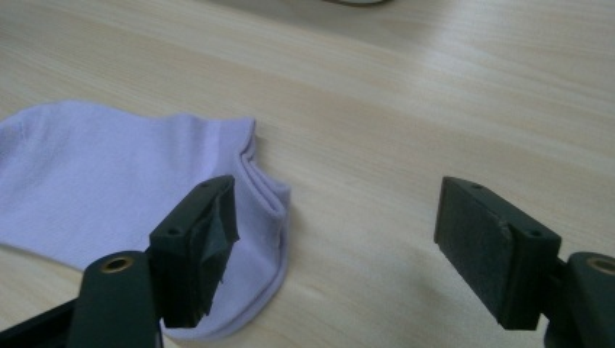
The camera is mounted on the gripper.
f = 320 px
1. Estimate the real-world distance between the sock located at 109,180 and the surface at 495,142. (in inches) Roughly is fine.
About 8 inches
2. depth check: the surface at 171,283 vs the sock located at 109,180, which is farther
The sock located at 109,180
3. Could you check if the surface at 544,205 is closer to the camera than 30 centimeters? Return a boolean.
True
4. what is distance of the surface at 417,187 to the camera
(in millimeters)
About 145 millimeters
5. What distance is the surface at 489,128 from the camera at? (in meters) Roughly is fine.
About 0.15 meters
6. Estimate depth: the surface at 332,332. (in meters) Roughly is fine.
About 0.12 meters
